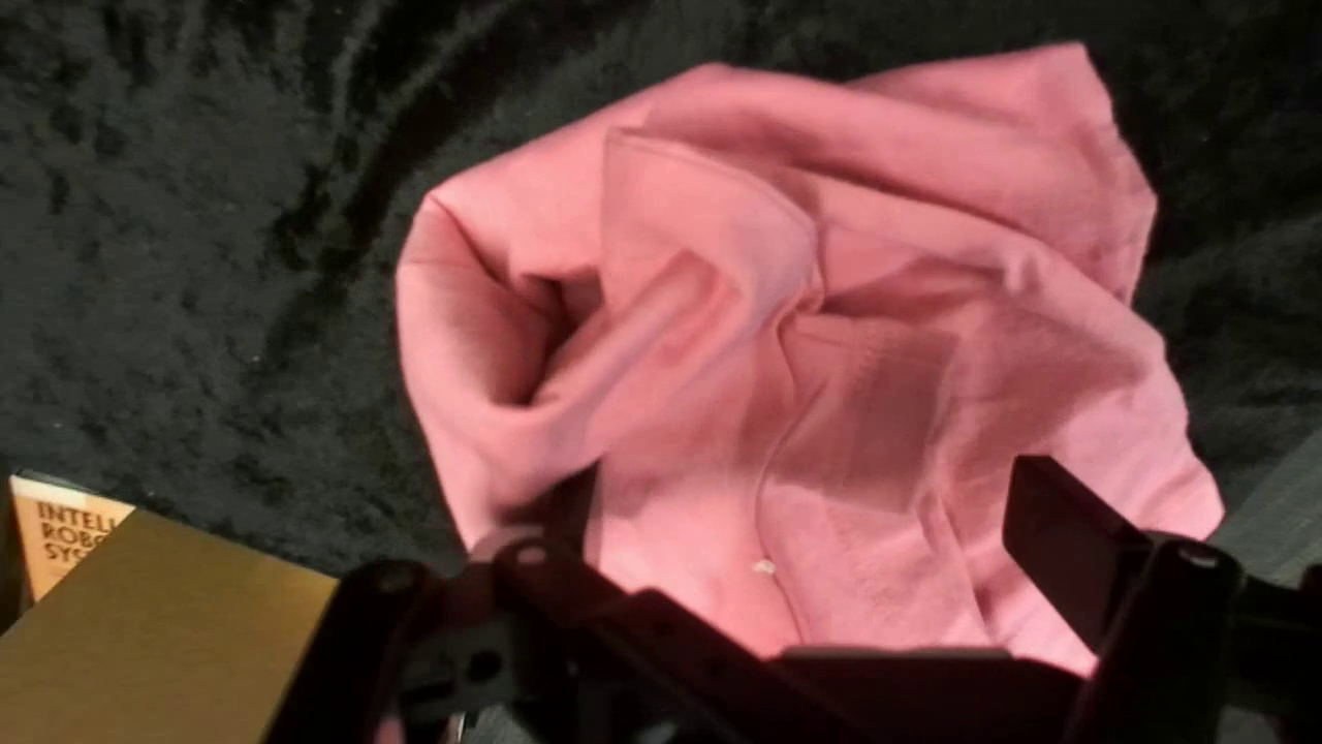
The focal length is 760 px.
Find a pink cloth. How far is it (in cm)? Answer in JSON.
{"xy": [764, 296], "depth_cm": 14.6}
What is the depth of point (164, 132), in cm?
17.8
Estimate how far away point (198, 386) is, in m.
0.214
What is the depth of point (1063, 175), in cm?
15.0
